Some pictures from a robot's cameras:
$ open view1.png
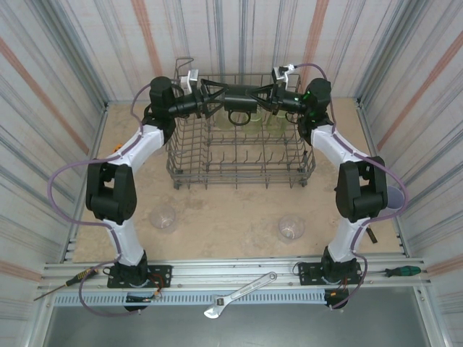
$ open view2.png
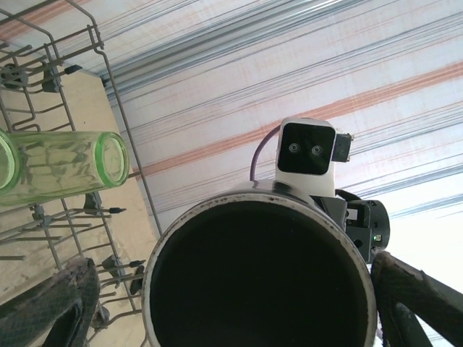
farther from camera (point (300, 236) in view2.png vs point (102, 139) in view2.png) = Point (102, 139) in view2.png.
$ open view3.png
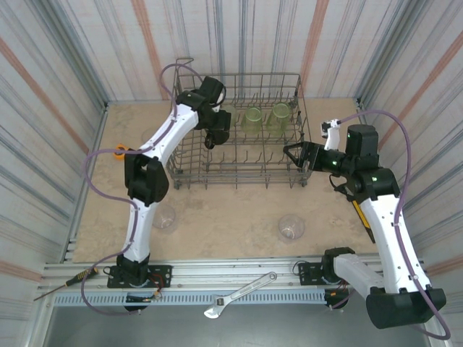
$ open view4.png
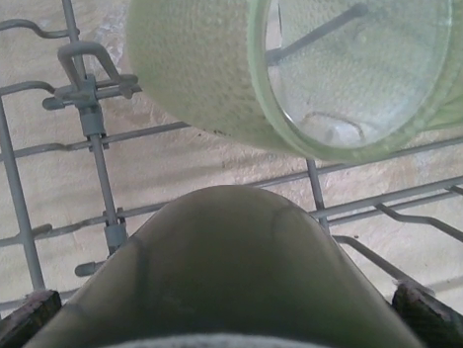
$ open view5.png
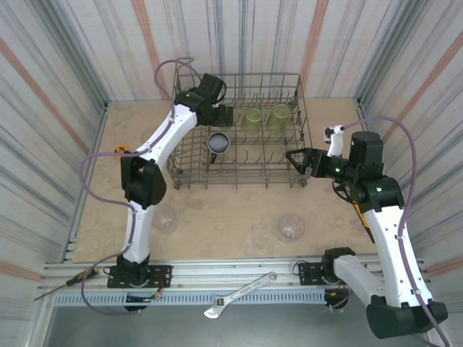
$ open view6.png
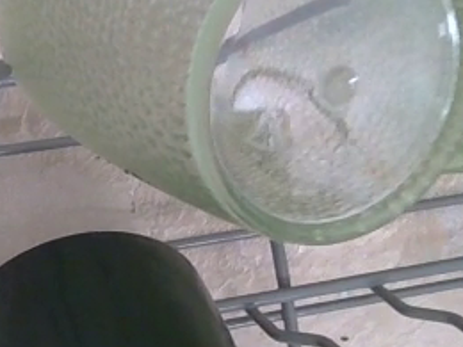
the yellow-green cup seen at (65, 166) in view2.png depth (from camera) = 27.4 centimetres.
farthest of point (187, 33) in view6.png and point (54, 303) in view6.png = Point (54, 303) in view6.png.
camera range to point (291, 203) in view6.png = 12.2 centimetres.
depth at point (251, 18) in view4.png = 7.8 centimetres.
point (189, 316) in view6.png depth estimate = 17.6 centimetres.
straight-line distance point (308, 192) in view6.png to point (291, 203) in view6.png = 0.4 centimetres.
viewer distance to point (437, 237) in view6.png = 29.2 centimetres.
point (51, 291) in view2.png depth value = 7.1 centimetres.
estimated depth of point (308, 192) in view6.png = 12.3 centimetres.
